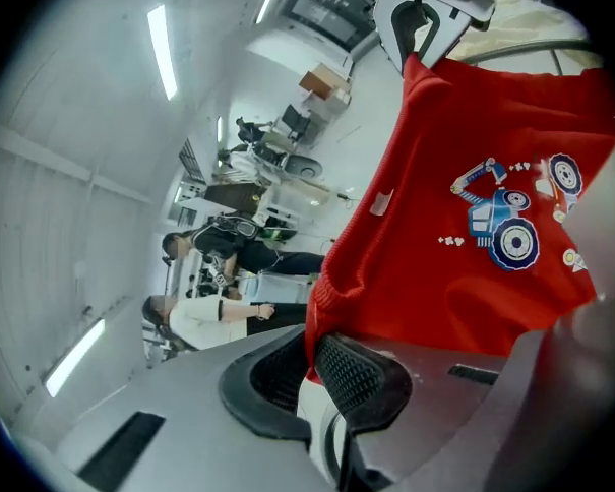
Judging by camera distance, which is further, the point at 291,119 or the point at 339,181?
the point at 291,119

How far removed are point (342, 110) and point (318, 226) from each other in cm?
270.2

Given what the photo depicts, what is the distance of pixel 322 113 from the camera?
9.426 ft

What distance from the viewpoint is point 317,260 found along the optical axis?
1.542 meters

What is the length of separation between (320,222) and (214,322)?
1.788 m

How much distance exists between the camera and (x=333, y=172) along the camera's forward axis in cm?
226.7

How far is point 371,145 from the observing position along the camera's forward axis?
1.625m

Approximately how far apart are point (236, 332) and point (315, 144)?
407.4 cm

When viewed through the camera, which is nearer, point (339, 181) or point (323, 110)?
point (339, 181)

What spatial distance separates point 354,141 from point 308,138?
213.5 cm

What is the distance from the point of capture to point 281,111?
3344 mm

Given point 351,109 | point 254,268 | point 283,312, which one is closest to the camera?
point 283,312

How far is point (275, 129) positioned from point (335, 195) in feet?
11.449

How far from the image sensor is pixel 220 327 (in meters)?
0.791

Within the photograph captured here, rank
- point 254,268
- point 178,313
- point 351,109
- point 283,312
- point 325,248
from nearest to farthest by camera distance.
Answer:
point 178,313, point 283,312, point 254,268, point 325,248, point 351,109

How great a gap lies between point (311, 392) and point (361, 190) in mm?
2335

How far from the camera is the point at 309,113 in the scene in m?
2.986

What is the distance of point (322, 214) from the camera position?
221.5cm

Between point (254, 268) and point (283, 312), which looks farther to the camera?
point (254, 268)

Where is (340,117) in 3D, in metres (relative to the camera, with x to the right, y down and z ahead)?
(0.681, -2.742, 2.705)

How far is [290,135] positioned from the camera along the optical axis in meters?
3.326

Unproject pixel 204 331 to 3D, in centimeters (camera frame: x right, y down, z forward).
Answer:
(-60.7, 50.5, 74.3)

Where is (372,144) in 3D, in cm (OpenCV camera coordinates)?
(78.9, -124.2, 161.6)
